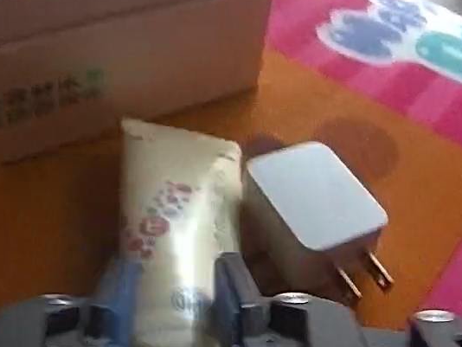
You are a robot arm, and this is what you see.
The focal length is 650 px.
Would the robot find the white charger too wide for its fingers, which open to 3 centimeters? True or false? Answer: True.
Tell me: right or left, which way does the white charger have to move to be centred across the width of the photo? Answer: Left.
